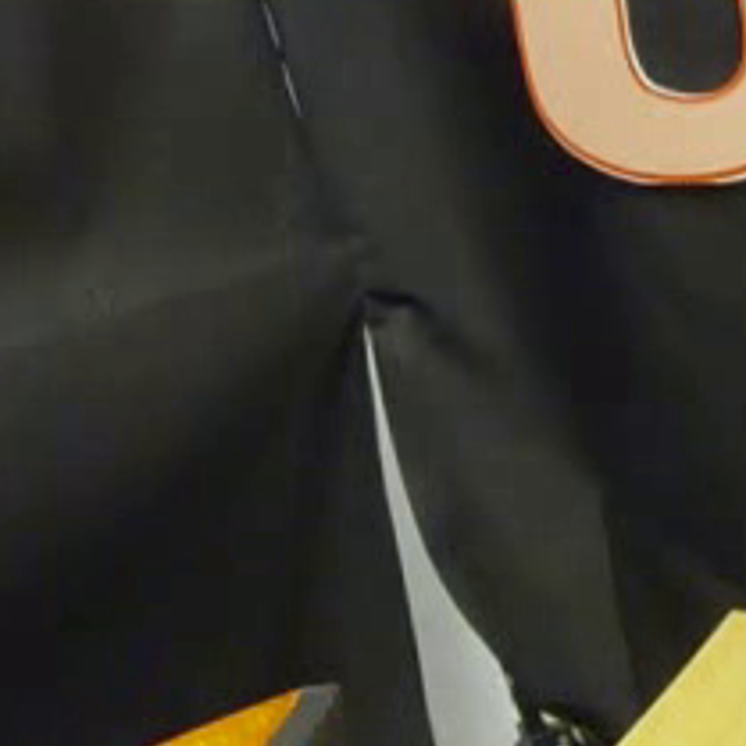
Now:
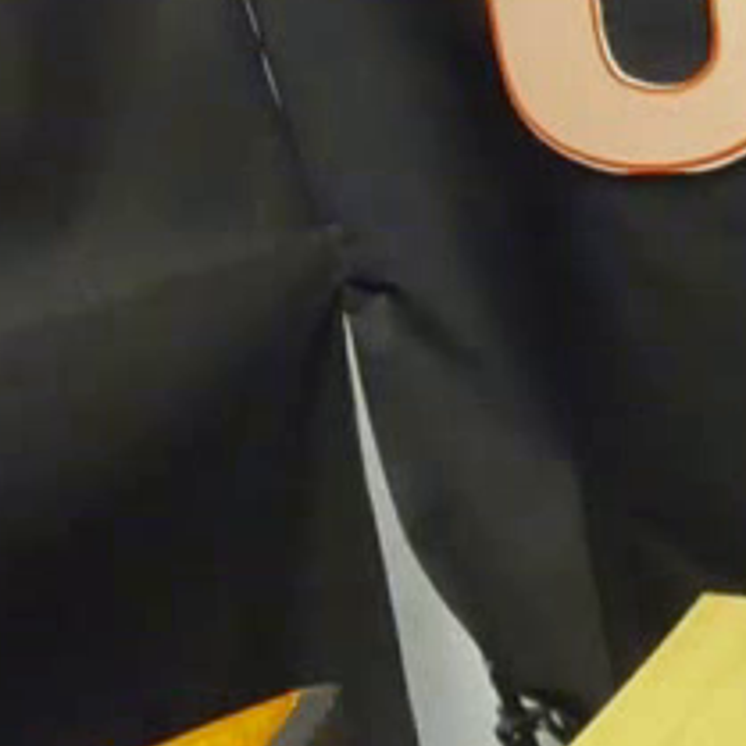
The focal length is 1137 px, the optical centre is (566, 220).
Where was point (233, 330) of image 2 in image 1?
[252, 343]
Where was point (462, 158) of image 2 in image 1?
[485, 169]
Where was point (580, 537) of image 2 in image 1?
[604, 552]
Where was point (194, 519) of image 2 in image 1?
[213, 534]
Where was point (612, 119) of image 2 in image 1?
[639, 129]
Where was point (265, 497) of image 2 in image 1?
[285, 512]
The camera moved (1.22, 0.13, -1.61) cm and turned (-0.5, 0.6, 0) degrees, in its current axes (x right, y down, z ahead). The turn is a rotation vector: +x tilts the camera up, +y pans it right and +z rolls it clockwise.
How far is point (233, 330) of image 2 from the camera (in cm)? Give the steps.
In image 1: (252, 343)
Lens distortion: too large to triangulate
Depth ≈ 98.0 cm
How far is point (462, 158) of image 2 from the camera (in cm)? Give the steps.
In image 1: (485, 169)
Lens distortion: too large to triangulate
Depth ≈ 106.3 cm
